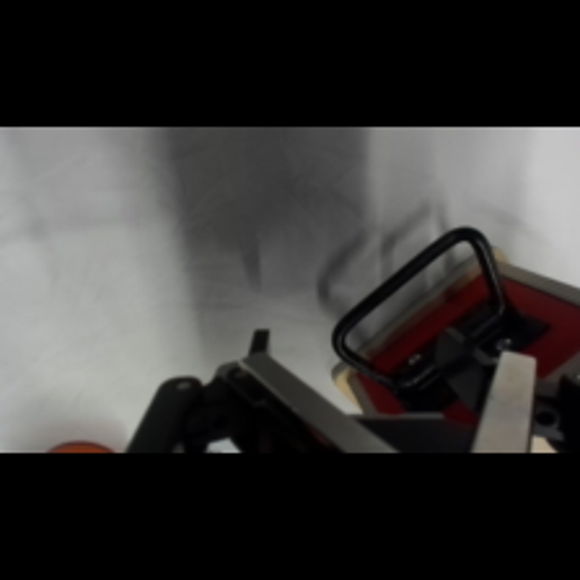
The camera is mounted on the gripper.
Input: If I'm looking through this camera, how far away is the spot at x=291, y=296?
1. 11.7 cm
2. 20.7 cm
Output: 2. 20.7 cm
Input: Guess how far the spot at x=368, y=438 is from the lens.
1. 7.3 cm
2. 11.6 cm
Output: 1. 7.3 cm
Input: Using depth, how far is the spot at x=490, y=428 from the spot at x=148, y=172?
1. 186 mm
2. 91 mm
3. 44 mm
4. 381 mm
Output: 1. 186 mm
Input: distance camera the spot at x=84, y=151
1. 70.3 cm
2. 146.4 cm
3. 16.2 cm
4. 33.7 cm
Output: 3. 16.2 cm
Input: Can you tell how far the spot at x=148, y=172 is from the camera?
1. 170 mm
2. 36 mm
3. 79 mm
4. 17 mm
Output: 1. 170 mm
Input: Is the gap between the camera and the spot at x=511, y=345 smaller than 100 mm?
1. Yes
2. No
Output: 2. No
